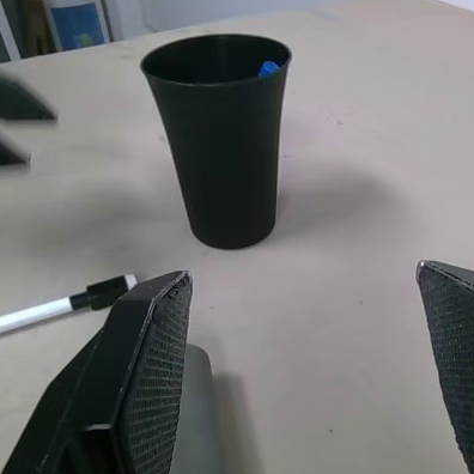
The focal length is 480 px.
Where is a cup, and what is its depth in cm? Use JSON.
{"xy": [210, 143], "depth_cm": 26.4}
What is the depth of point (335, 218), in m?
0.325
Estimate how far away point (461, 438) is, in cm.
8.3
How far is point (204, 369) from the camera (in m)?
0.215
